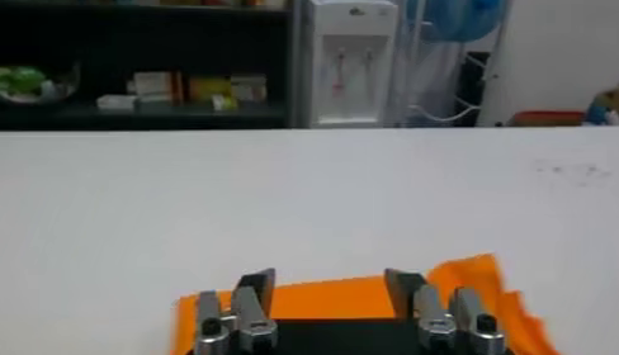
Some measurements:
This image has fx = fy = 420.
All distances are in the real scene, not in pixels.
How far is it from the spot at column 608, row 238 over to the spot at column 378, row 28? 115.5 cm
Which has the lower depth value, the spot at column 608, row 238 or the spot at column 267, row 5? the spot at column 608, row 238
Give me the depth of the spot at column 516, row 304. 33.4 cm
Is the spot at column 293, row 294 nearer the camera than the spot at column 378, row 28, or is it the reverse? the spot at column 293, row 294
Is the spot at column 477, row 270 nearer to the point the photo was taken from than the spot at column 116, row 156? yes
